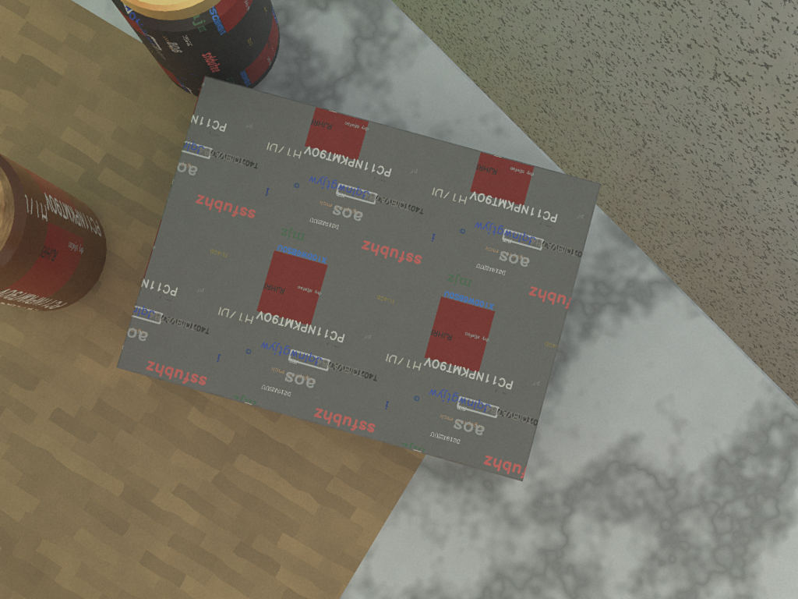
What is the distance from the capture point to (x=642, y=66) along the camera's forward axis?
690 millimetres

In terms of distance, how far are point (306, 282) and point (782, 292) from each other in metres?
0.469

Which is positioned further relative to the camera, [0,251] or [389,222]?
[389,222]

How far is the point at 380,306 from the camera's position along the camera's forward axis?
50.3 cm

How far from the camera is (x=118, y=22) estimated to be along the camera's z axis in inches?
22.77

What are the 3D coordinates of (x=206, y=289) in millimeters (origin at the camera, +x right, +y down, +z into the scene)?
(-98, -5, 504)

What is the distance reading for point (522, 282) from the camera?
0.504 meters

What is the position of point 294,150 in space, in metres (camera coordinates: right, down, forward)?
(-0.054, -0.077, 0.510)

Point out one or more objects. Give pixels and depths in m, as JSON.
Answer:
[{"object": "box", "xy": [361, 278], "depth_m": 0.504}]

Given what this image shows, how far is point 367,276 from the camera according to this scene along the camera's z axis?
0.504 meters

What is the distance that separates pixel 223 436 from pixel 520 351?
0.177 metres

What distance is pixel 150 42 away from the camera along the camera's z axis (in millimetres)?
487

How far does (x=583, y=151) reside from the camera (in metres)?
0.928

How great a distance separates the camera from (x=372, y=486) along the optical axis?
554 mm

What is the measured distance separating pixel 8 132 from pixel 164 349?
0.582 feet

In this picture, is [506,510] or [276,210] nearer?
[276,210]

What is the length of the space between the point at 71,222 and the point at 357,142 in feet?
0.496

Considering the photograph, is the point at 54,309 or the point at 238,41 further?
the point at 54,309
